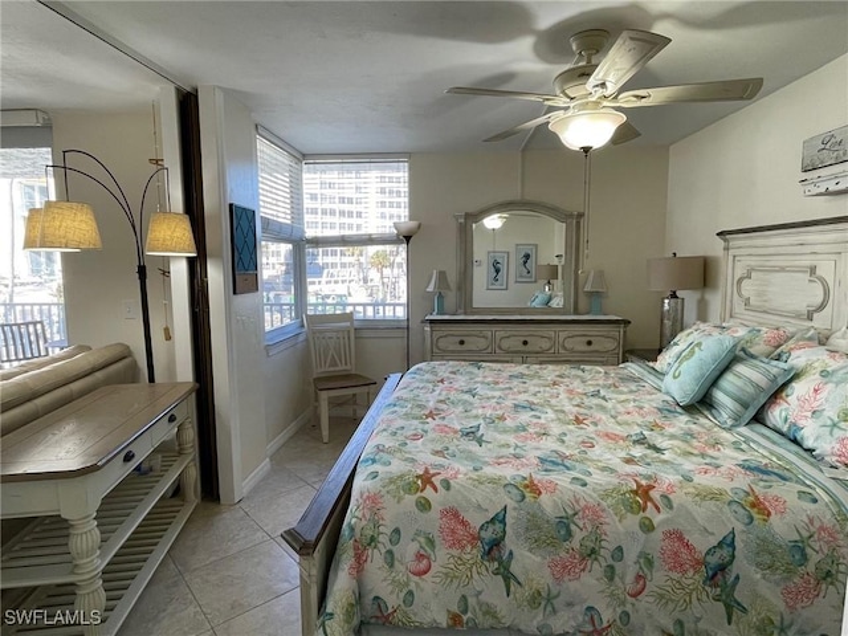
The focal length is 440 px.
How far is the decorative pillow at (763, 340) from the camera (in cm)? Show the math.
Endpoints: (723, 326), (794, 333)
Physical size: about 35.2 cm
Size in pixels = sqrt((794 - 723)^2 + (333 - 326)^2) = 71 px
Distance = focal length * physical size / size in pixels = 440 * 35.2 / 71 = 218.1 cm
